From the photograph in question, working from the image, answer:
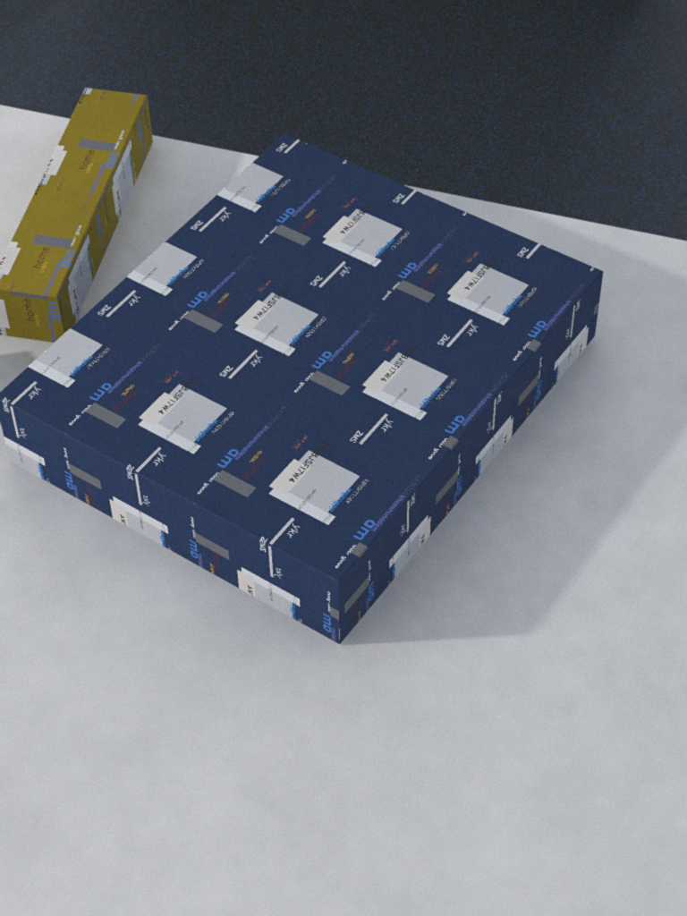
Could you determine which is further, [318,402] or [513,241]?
[513,241]

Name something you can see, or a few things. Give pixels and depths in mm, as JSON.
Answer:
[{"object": "box", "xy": [303, 379], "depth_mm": 965}]

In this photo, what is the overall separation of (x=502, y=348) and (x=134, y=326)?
20.5 centimetres

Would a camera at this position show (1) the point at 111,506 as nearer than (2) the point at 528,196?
Yes

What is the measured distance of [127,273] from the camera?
110.1 cm

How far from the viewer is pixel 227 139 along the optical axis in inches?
97.70

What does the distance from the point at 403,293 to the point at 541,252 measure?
87 millimetres

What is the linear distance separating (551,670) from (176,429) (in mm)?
233

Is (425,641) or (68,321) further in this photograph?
(68,321)

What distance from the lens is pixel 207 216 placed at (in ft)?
3.457

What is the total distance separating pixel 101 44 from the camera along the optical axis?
8.628 ft

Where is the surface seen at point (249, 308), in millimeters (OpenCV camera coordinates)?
(-53, -84, 1002)

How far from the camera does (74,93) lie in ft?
8.378

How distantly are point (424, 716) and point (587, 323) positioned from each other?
0.899 feet

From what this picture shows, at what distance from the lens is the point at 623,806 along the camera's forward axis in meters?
0.852

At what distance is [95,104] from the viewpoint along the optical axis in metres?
1.148

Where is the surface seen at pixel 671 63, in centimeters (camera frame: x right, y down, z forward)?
(47.5, -57.1, 258.1)

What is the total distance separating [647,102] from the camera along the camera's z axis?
2.523m
